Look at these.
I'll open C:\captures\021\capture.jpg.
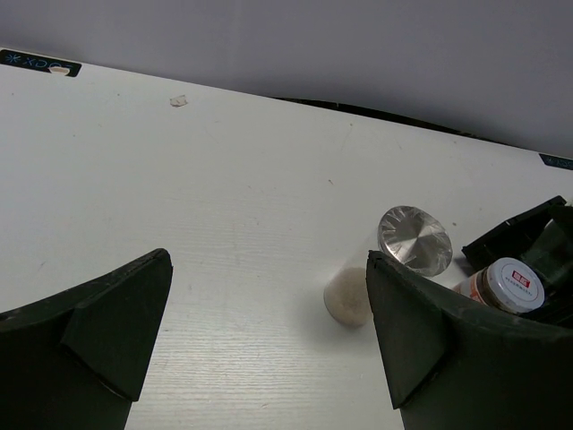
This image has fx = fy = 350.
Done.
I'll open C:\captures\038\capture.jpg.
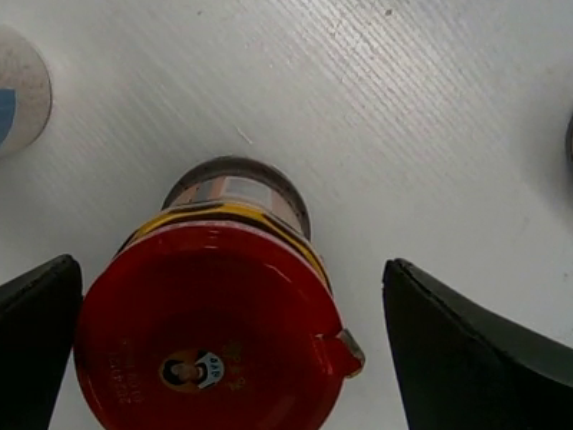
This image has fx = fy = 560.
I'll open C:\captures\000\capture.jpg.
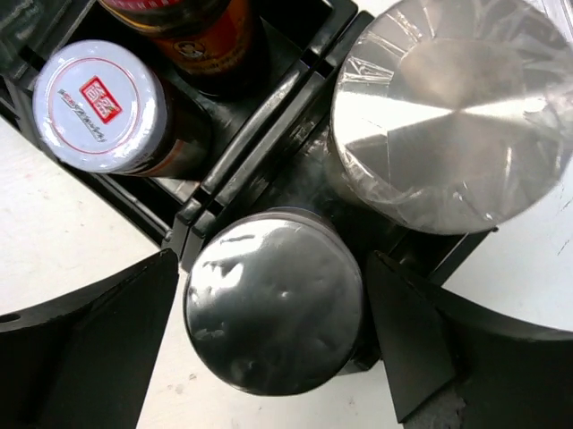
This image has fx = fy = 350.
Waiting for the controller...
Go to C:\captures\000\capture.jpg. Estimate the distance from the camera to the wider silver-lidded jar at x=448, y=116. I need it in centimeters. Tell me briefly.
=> Close to 9.0 cm.
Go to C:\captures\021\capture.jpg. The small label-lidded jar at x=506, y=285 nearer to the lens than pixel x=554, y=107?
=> Yes
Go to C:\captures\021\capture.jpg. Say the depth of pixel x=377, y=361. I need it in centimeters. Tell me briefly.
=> Roughly 39.3 cm from the viewpoint.
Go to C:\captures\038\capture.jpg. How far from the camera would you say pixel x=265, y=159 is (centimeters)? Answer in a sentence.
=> That's 25.6 cm.
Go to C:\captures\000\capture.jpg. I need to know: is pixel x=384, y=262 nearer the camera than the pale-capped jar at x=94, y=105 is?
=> Yes
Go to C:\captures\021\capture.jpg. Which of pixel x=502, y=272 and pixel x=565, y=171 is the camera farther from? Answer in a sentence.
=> The farther one is pixel x=565, y=171.
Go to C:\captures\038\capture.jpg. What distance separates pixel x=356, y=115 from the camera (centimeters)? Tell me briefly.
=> 25.2 cm, roughly.
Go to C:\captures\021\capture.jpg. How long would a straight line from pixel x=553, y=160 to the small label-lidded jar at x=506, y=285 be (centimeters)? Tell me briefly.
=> Just about 50.3 cm.
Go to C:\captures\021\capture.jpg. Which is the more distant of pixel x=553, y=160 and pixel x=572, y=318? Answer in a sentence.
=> Pixel x=553, y=160 is farther.
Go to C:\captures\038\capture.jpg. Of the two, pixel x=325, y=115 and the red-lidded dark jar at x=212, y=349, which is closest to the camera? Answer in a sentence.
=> The red-lidded dark jar at x=212, y=349 is in front.
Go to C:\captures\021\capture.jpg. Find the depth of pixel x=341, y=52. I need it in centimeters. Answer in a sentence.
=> It's roughly 57.8 cm from the lens.
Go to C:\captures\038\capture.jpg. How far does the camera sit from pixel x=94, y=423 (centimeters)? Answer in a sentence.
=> Pixel x=94, y=423 sits about 28.4 cm away.
